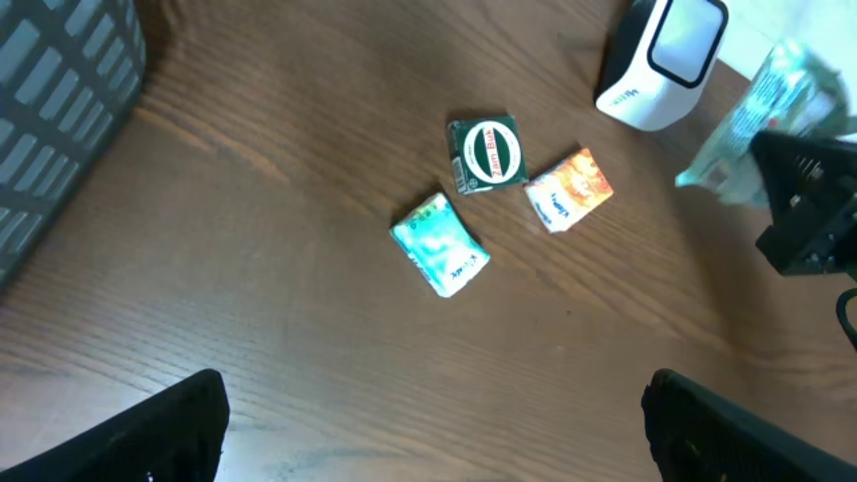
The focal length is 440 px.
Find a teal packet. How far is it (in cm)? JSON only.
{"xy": [435, 241], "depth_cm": 36.0}
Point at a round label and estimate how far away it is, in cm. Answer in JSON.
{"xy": [492, 146], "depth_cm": 39.2}
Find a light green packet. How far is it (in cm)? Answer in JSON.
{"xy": [793, 102], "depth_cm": 28.1}
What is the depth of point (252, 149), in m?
0.350
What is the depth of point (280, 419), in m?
0.340
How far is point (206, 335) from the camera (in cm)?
32.8
